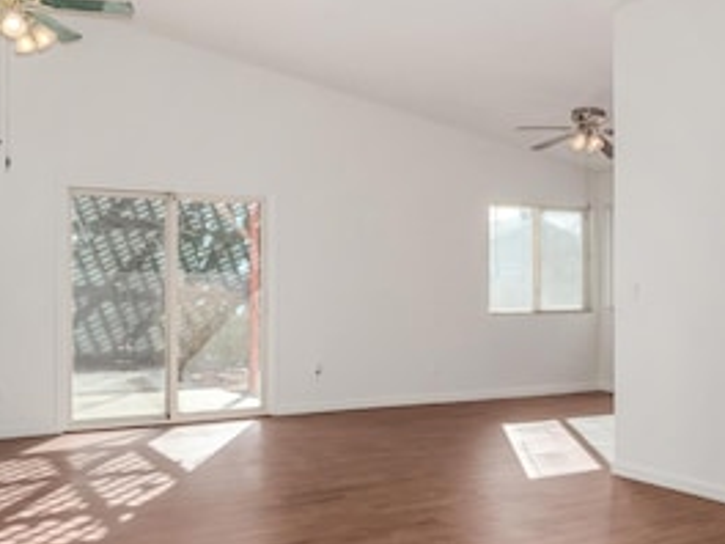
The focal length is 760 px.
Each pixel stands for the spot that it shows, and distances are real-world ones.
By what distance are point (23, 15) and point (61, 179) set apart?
2703mm

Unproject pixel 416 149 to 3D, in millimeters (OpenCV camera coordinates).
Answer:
(528, -1264, 7926)

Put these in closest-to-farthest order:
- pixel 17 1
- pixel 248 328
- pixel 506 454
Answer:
pixel 17 1 < pixel 506 454 < pixel 248 328

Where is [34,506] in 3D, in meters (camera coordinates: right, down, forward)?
(-1.81, 1.29, 4.06)

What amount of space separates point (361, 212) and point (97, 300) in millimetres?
2688

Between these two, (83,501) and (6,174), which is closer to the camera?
(83,501)

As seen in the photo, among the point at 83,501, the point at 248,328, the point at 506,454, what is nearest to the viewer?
the point at 83,501

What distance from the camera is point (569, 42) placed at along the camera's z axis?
18.1ft

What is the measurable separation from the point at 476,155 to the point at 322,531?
5418 millimetres

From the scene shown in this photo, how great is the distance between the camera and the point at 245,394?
277 inches

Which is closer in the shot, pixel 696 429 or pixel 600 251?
pixel 696 429

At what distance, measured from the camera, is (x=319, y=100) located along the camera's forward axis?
7.37m

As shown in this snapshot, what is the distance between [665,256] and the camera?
465 centimetres

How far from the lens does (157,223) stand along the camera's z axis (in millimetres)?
6571

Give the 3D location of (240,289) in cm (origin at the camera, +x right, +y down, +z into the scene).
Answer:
(-116, 17, 702)

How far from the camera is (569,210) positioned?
9053mm

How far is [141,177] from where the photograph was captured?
6457mm

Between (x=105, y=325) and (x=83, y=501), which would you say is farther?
(x=105, y=325)

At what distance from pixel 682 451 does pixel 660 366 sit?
0.50m

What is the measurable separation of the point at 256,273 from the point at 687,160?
12.8ft

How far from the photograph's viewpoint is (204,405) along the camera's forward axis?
6777 mm

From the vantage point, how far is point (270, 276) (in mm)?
7002

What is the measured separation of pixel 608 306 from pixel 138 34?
5988 mm
